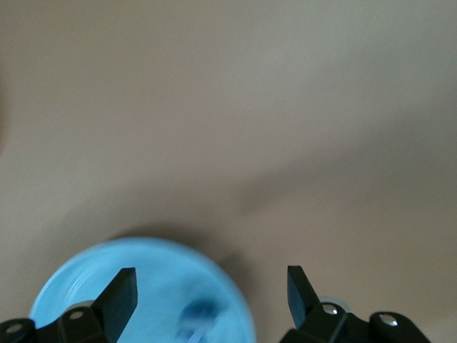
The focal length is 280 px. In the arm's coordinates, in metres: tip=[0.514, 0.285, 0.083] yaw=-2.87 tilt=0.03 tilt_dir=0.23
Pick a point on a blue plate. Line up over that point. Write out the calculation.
Blue plate: pixel (191, 303)
Spot straight below the gripper: (220, 226)
Error right in the image ≈ -0.028 m
Error up in the image ≈ -0.072 m
Image right, in the arm's axes = (cos(yaw), sin(yaw)) = (cos(-2.87), sin(-2.87)) = (-0.963, -0.268)
Image up, in the arm's axes = (-sin(yaw), cos(yaw)) = (0.268, -0.963)
Move = error right × image right + error up × image up = -0.028 × (-0.963, -0.268) + (-0.072) × (0.268, -0.963) = (0.008, 0.077) m
New position = tip + move = (0.514, 0.285) + (0.008, 0.077) = (0.522, 0.362) m
Distance to move = √(0.008² + 0.077²) = 0.077 m
Already lined up (within 0.02 m)? 0.077 ≥ 0.02, so no
